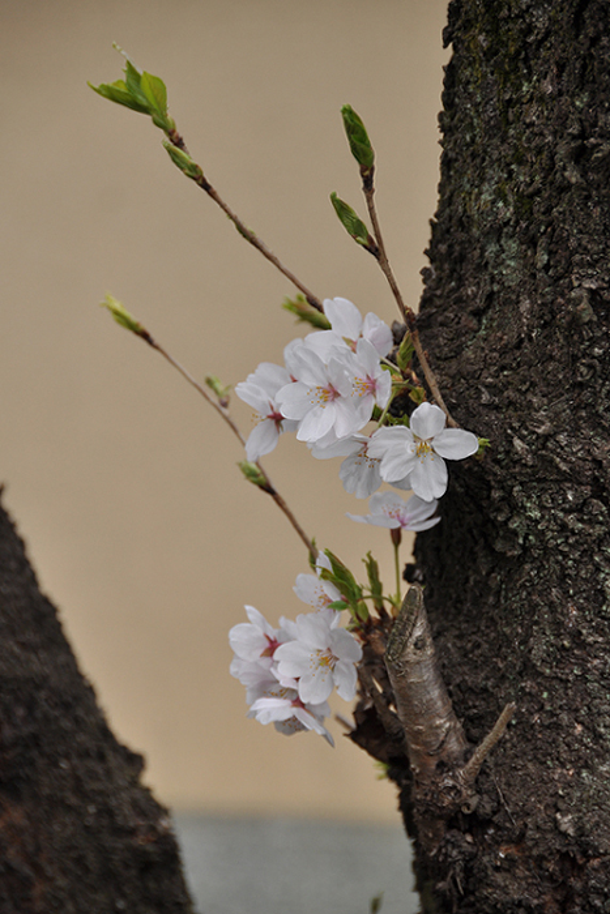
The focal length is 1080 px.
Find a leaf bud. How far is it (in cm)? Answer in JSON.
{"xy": [358, 137], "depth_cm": 31.4}
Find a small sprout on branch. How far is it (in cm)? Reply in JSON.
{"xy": [140, 94], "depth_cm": 34.2}
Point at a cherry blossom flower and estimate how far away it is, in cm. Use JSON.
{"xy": [422, 451], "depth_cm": 33.4}
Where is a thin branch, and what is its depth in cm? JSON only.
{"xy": [397, 294], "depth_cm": 32.9}
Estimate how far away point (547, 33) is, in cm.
35.2
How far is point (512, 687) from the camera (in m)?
0.375
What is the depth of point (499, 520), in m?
0.369
